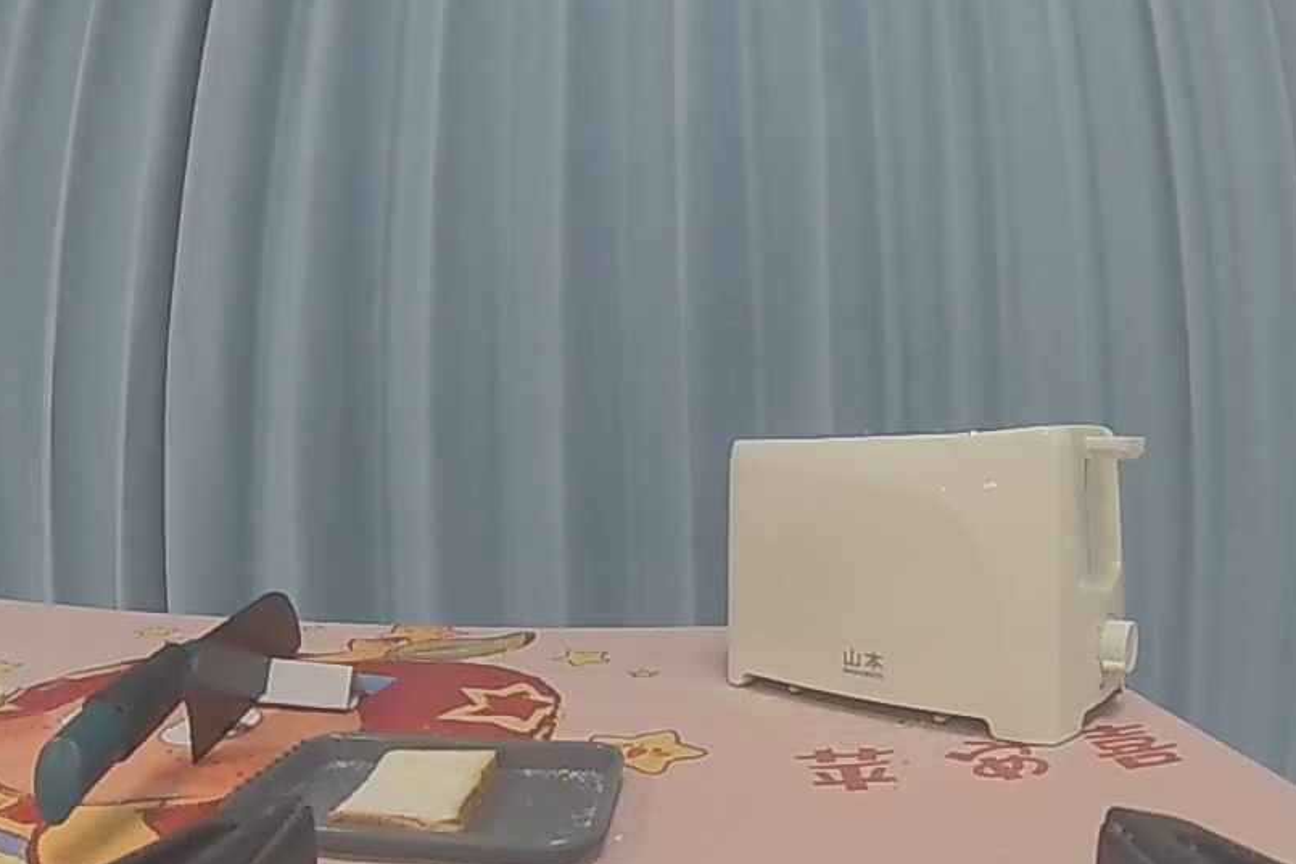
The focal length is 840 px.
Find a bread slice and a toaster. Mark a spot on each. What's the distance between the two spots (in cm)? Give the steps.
Bread slice: at (417, 789), depth ≈ 32.5 cm
Toaster: at (944, 575), depth ≈ 42.9 cm
Difference in the image plane ≈ 25.7 cm
Depth difference = 42.9 - 32.5 = 10.4 cm
Distance = √(difference in the image plane² + depth difference²) = √(25.7² + 10.4²) = 27.7 cm
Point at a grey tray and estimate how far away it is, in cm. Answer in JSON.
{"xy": [546, 806], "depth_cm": 33.2}
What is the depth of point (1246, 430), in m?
1.22
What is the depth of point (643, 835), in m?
0.31
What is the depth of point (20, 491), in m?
1.22
